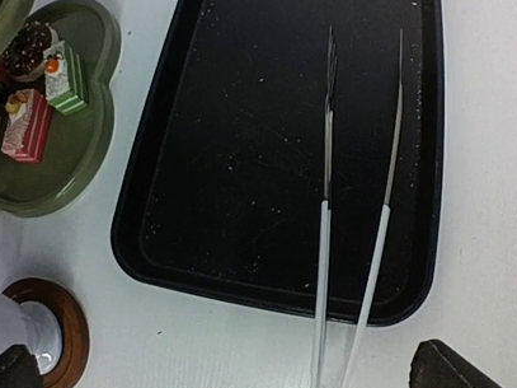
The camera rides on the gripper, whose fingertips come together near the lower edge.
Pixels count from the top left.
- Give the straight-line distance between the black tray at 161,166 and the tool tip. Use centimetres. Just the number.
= 28.4
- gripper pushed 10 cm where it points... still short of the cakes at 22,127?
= yes
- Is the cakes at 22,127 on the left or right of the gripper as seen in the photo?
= left
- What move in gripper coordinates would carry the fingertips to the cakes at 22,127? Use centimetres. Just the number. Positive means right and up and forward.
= [-19.0, -5.9, 29.2]
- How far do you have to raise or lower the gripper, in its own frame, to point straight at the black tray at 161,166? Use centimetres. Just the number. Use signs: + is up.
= -8.5
